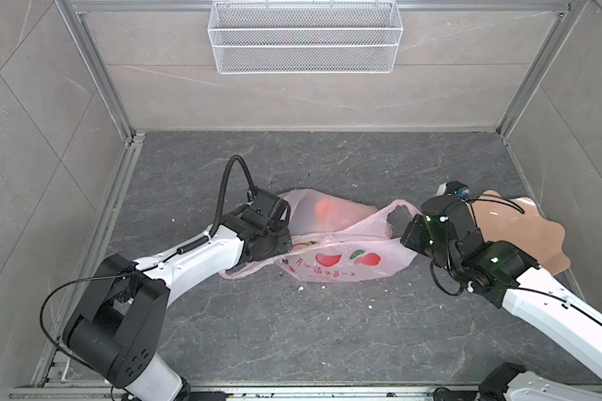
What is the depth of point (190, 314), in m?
0.877
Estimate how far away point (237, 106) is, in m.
1.200
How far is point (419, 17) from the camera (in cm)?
99.1
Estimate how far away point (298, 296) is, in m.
0.901
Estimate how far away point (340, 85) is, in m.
1.147
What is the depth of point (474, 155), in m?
1.180
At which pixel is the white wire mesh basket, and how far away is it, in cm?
(246, 43), 95.5 cm
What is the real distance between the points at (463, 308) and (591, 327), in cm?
44.4
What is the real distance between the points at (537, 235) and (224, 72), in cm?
86.4
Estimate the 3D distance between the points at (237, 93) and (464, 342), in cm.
86.2
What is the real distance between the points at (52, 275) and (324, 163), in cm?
72.9
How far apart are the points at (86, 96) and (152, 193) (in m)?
0.314
